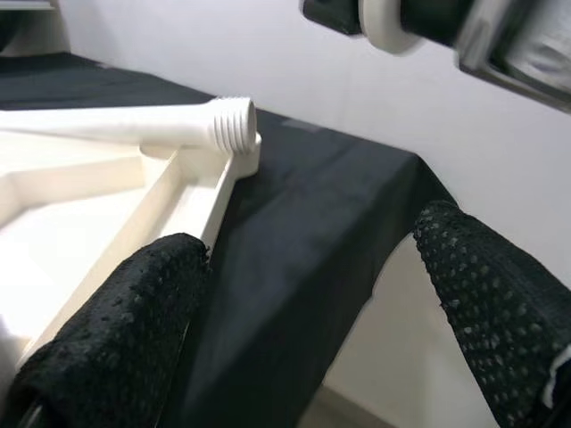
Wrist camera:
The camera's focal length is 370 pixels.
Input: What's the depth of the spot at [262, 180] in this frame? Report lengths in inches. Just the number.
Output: 15.3
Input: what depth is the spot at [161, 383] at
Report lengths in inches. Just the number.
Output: 2.8
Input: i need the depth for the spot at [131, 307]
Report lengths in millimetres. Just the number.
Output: 64
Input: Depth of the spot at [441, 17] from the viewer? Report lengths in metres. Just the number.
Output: 0.124
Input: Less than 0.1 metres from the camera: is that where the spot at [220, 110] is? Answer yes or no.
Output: No.
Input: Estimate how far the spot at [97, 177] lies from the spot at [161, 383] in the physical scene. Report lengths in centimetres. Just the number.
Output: 29.9
